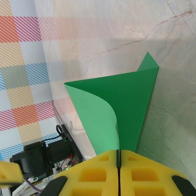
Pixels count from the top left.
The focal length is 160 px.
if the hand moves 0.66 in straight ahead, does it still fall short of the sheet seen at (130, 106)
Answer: yes
